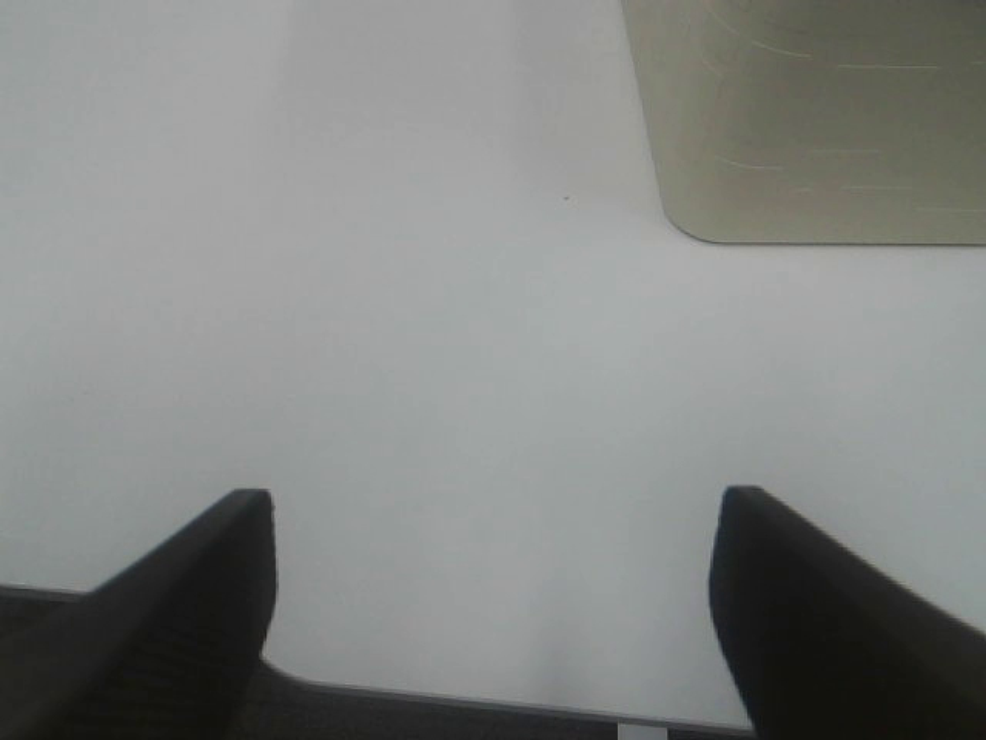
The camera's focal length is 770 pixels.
<question>How far must I translate sideways so my jaws align with the box at [809, 116]?</question>
<answer>147 millimeters right</answer>
<question>What's the approach-axis offset to the box at [809, 116] from the fingertips?</question>
<answer>about 258 millimeters</answer>
<question>In the wrist camera image, does the gripper need to move up or down to point straight at the box at [809, 116]?</question>
<answer>up</answer>
